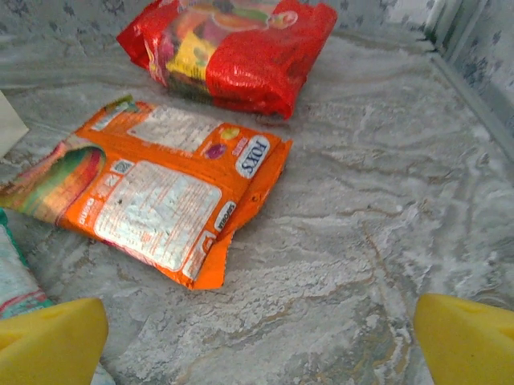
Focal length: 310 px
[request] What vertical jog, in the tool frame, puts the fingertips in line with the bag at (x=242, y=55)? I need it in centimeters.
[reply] Up: 6.5 cm.
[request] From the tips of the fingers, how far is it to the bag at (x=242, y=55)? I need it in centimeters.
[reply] Around 21.2 cm.
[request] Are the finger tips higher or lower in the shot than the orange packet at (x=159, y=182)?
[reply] Lower.
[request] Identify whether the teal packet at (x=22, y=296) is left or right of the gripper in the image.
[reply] Left.
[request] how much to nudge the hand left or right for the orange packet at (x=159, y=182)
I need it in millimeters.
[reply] Left: 63 mm.
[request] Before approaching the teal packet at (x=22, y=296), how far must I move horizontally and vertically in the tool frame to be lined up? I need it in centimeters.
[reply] Left: 12.0 cm, then down: 4.3 cm.
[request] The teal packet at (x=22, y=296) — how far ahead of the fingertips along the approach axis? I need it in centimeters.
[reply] Around 5.1 cm.
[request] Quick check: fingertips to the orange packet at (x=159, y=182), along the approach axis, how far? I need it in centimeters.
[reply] Around 11.4 cm.
